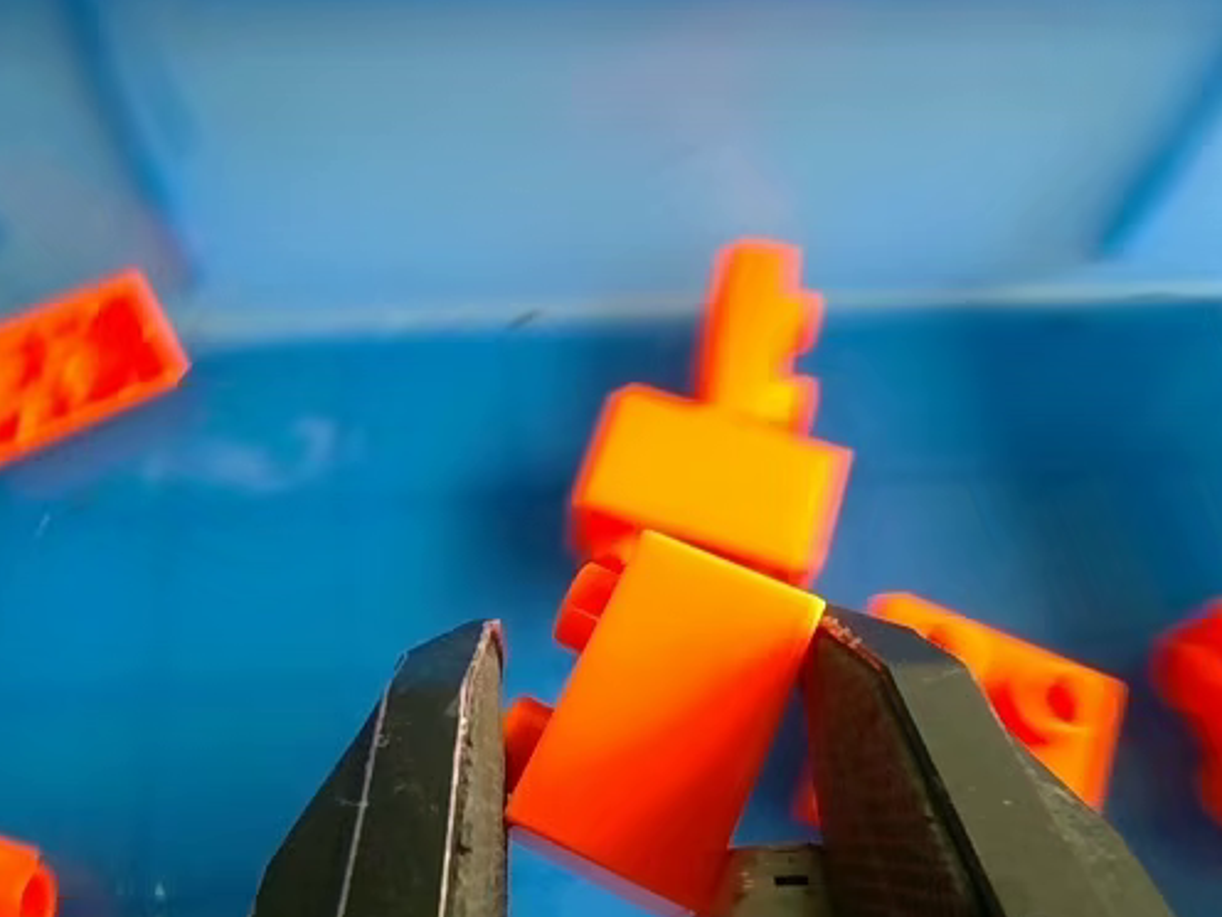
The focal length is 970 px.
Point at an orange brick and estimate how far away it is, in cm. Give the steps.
Location: (639, 770)
Endpoints: (586, 868), (710, 556)
Size in the image = √((710 - 586)² + (868 - 556)²) = 336 px
Physical size ≈ 3.2 cm
Distance from the camera = focal length · physical size / size in the image = 970 · 3.2 / 336 = 9.2 cm
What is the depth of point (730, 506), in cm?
12.4
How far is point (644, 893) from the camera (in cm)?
8.3
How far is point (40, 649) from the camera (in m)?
0.131
